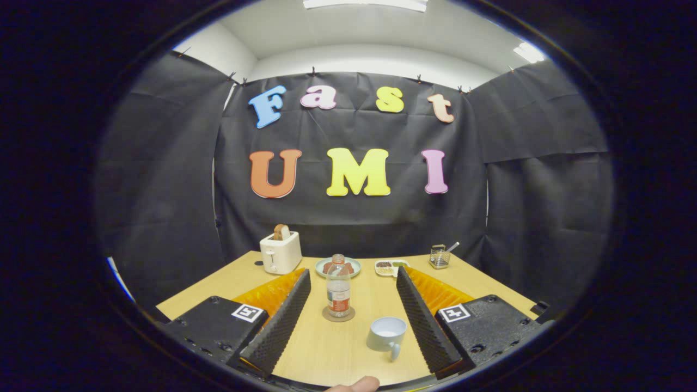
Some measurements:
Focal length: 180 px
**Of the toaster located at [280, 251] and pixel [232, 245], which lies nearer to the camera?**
toaster located at [280, 251]

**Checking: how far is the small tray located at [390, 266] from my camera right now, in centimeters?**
72.7

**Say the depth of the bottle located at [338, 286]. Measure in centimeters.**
38.7

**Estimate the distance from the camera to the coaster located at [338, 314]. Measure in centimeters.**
38.6

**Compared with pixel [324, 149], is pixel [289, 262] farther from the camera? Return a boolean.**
false

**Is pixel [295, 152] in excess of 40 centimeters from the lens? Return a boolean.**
true

